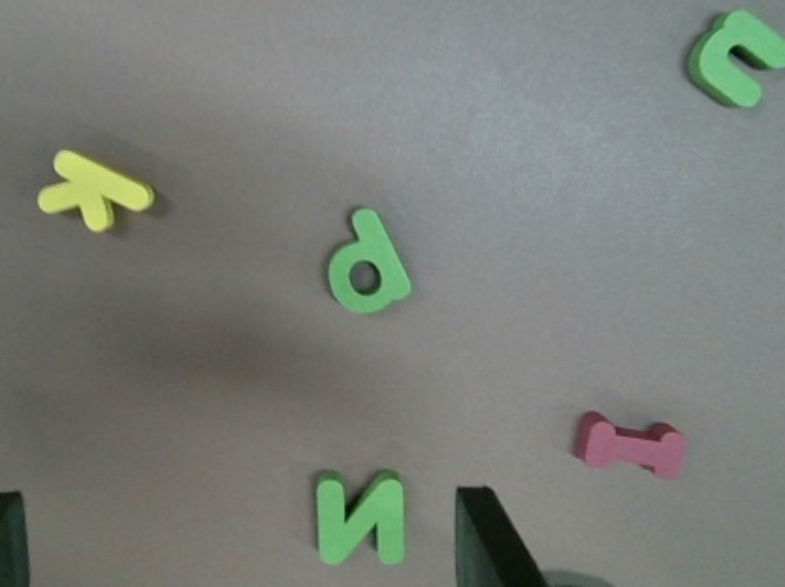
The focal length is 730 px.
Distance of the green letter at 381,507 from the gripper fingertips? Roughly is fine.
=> It's 10 centimeters.
